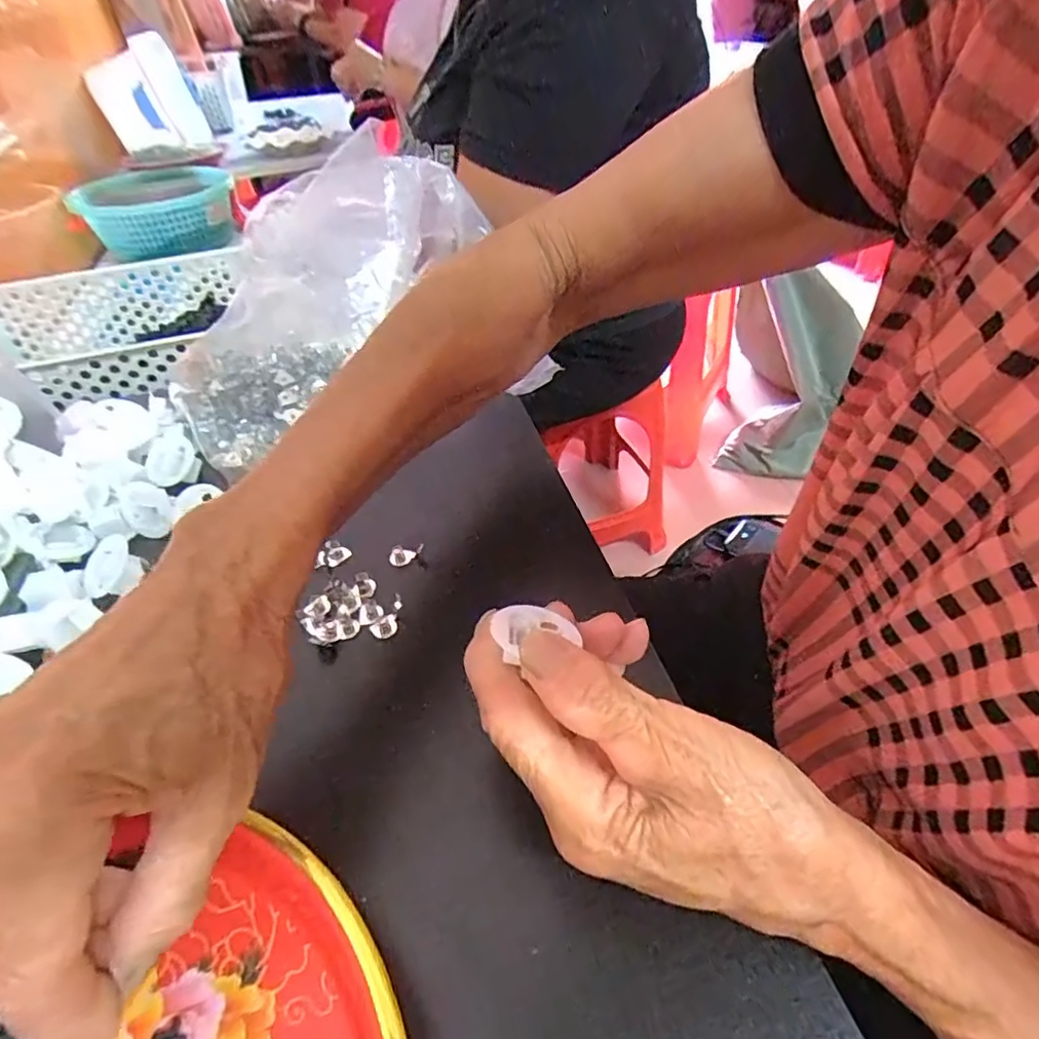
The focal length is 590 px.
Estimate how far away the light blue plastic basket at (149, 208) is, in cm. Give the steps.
Edge pixels: (66, 205), (233, 188)
Physical size ~ 28.9 cm
Size in pixels = sqrt((233 - 66)**2 + (205 - 188)**2) = 168 px
Distance from the camera = focal length * physical size / size in pixels = 590 * 28.9 / 168 = 101.5 cm
